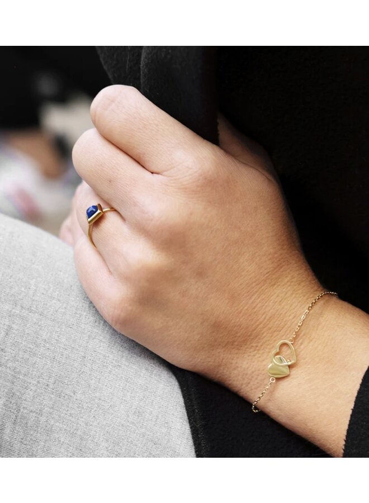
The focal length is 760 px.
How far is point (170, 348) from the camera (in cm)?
30.1
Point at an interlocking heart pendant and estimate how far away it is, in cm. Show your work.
Position in the image: (281, 361)
Edge pixels: (275, 376), (288, 340)
Size in the image = sqrt((288 - 275)**2 + (376 - 340)**2) = 38 px
Actual size ~ 1.5 cm
Depth = focal length * actual size / size in the image = 760 * 1.5 / 38 = 30.0 cm
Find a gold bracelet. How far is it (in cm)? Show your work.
Position in the image: (279, 360)
Edge pixels: (252, 411), (325, 291)
Size in the image = sqrt((325 - 252)**2 + (411 - 291)**2) = 140 px
Actual size ~ 5.5 cm
Depth = focal length * actual size / size in the image = 760 * 5.5 / 140 = 29.9 cm
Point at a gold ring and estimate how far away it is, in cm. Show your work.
Position in the image: (94, 217)
Edge pixels: (88, 238), (100, 204)
Size in the image = sqrt((100 - 88)**2 + (238 - 204)**2) = 36 px
Actual size ~ 1.4 cm
Depth = focal length * actual size / size in the image = 760 * 1.4 / 36 = 29.6 cm
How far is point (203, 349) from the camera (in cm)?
30.1
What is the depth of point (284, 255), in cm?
30.5
